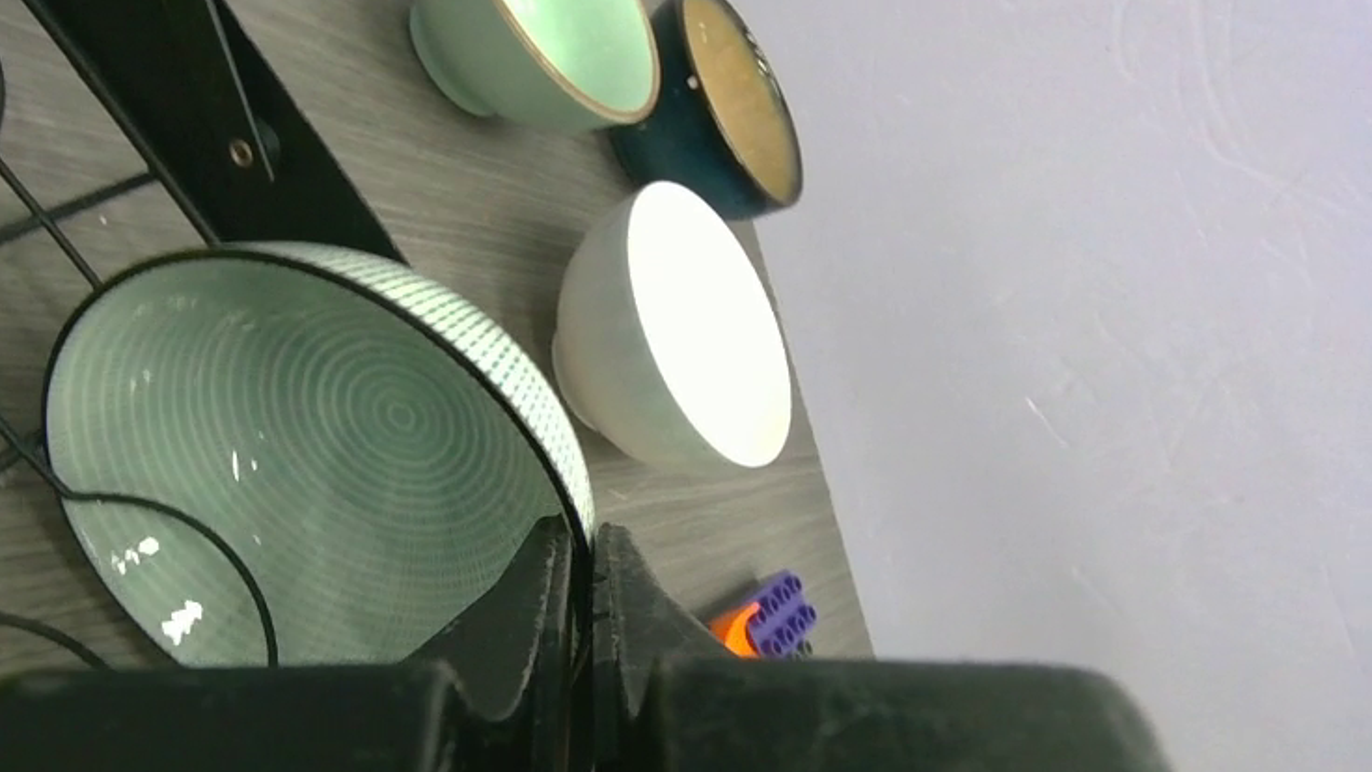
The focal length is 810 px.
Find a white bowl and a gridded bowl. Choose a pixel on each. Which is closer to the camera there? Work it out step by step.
White bowl: pixel (668, 353), depth ≈ 28.0 cm
Gridded bowl: pixel (289, 394), depth ≈ 16.3 cm
Depths: 16.3 < 28.0
Closer to the camera: gridded bowl
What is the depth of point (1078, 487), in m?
0.475
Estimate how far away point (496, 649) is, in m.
0.087
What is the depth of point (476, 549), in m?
0.165
